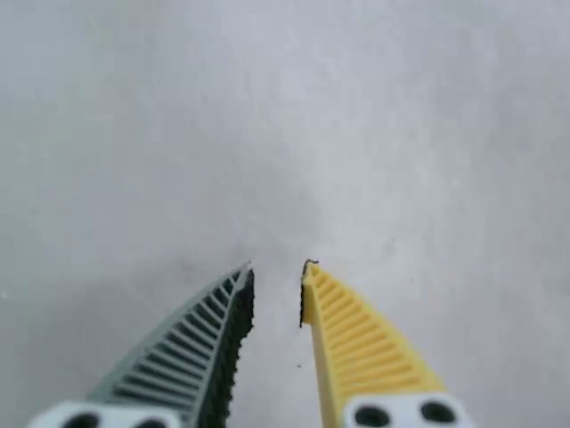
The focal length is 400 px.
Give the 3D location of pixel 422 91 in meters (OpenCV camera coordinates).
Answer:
(0.049, -0.045, 0.146)

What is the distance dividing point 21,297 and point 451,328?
0.553 feet

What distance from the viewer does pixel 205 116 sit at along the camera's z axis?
15.2cm

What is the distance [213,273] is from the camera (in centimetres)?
15.5

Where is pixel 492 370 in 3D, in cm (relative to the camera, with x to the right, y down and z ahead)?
(7.4, 5.6, 14.5)

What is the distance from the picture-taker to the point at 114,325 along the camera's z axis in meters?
0.157

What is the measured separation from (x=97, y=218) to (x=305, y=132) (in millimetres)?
88

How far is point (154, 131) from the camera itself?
153 mm

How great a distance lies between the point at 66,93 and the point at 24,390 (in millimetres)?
122

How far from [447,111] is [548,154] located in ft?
0.126

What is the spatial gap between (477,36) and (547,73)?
2.8 cm

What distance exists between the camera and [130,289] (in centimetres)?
15.9

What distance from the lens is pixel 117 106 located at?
6.21 inches

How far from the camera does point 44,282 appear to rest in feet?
0.533

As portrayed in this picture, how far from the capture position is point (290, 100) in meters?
0.150

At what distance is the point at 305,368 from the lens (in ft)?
0.494

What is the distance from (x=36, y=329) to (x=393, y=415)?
0.493 ft

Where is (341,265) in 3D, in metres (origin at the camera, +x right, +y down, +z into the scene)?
(0.021, 0.019, 0.149)
